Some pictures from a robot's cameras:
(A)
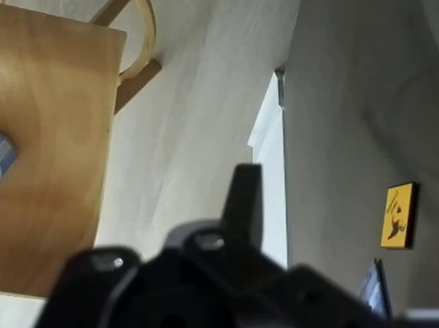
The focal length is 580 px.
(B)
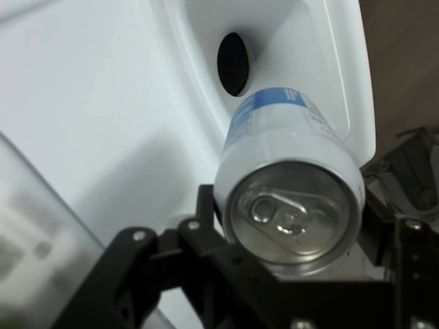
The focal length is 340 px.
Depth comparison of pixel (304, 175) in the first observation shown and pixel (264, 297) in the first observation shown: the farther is pixel (304, 175) in the first observation shown.
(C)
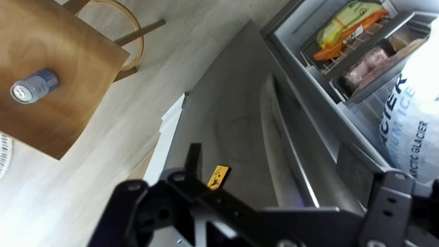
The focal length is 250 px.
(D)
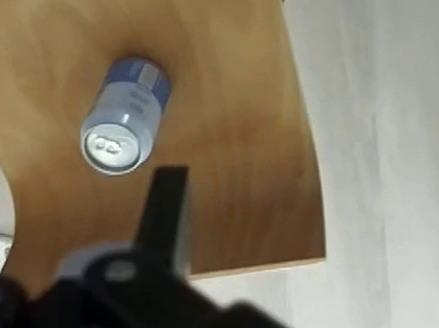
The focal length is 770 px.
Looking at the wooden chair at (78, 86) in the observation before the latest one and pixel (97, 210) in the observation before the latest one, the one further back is pixel (97, 210) in the observation before the latest one.
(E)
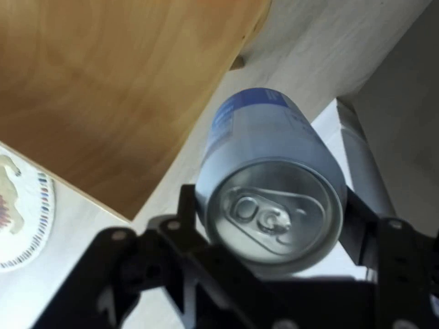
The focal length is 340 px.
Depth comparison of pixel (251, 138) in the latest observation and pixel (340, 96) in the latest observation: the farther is pixel (340, 96) in the latest observation.
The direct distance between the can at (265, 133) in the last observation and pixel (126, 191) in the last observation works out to 37.2 cm.
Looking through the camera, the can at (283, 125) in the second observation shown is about 15.3 cm away.
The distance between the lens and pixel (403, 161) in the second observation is 195.7 cm.
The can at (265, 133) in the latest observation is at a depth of 14.9 cm.
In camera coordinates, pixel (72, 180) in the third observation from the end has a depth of 190.8 cm.
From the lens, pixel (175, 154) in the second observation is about 30.6 cm away.
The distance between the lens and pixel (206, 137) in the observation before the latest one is 84.0 cm.
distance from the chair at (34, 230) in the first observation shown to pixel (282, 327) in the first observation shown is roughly 97.2 cm
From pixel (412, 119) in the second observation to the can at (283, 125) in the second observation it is 202.5 cm.
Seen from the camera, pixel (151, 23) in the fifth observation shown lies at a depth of 42.2 cm.
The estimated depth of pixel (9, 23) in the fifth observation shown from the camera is 45.0 cm.
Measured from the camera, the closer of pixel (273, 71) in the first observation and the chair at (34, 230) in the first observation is the chair at (34, 230) in the first observation.
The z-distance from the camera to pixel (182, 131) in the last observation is 50.1 cm.
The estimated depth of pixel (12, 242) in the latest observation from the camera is 148.2 cm.
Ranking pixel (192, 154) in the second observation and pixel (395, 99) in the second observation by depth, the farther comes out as pixel (395, 99) in the second observation.
